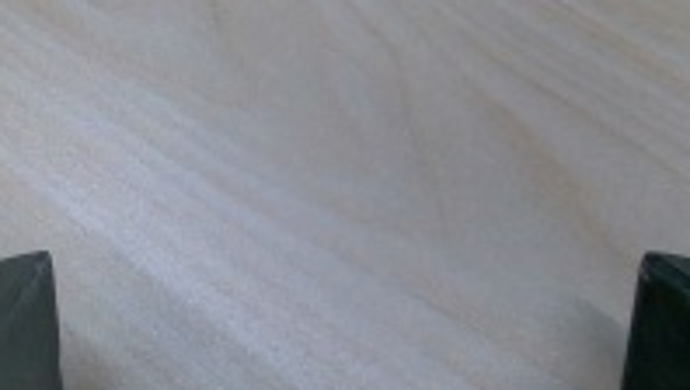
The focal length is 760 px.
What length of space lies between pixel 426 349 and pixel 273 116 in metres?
0.045

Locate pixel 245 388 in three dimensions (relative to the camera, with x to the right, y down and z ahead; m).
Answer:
(-0.014, 0.027, 0.102)

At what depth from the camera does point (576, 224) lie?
0.118m

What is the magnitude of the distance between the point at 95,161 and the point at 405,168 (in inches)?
1.94

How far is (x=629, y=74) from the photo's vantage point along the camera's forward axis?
132mm

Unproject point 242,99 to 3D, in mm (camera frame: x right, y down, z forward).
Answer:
(-17, -16, 126)

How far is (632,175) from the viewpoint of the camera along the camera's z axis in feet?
0.403

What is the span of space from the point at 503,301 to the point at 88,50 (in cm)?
8.0

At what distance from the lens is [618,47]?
0.135 meters

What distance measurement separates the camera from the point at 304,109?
12.6 centimetres

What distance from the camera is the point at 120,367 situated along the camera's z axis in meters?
0.103

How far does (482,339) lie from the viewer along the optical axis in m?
0.108

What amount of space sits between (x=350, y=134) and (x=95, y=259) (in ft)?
0.146

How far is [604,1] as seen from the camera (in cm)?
14.0

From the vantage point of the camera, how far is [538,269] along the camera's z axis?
114 mm

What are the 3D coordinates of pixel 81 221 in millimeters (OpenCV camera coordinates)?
(-41, 4, 113)

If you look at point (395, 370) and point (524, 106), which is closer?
point (395, 370)

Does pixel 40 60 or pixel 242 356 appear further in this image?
pixel 40 60

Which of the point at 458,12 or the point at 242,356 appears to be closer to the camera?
the point at 242,356

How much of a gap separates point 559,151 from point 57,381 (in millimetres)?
84

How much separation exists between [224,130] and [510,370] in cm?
5.7
